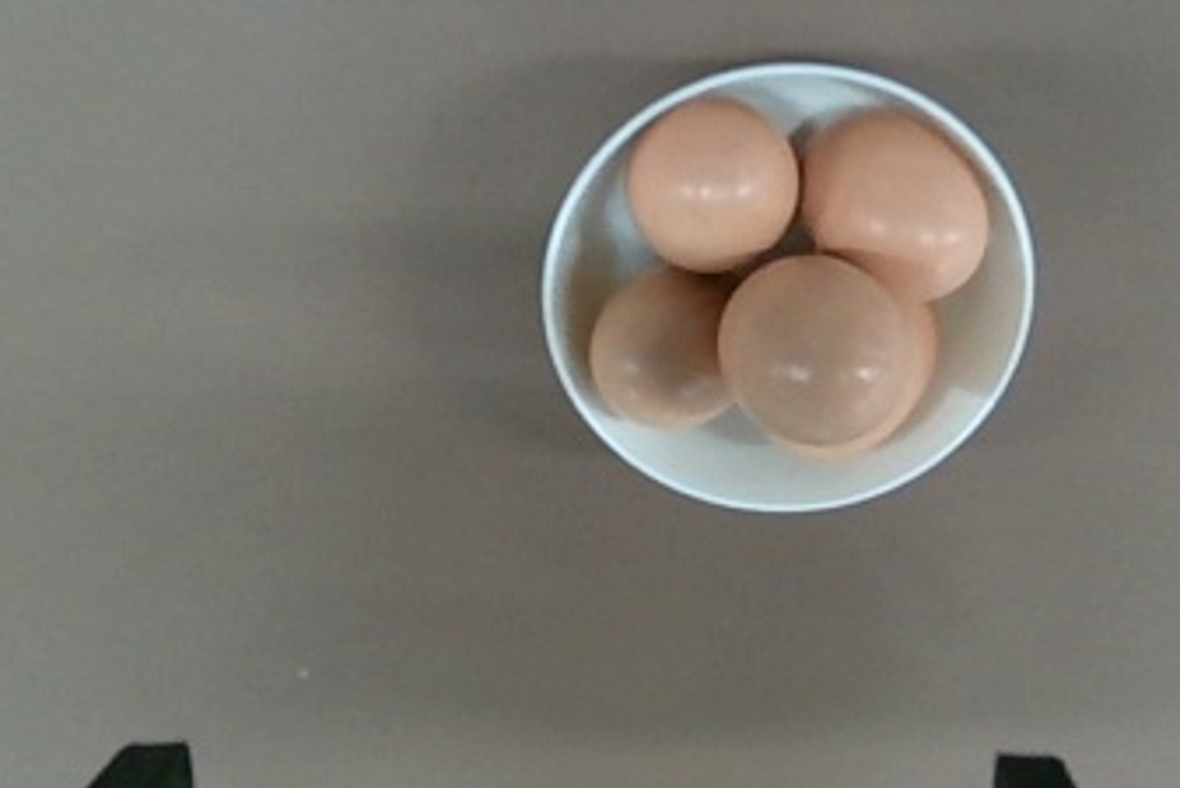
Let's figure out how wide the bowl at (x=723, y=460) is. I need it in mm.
It's about 120 millimetres across.
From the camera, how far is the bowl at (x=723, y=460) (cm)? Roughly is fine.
Roughly 36 centimetres.
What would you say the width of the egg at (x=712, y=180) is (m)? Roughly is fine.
It's about 0.04 metres across.
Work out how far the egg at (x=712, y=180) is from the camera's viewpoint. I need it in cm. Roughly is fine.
I'd estimate 31 centimetres.
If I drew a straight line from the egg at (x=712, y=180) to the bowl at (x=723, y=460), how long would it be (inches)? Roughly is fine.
Around 3 inches, point to point.
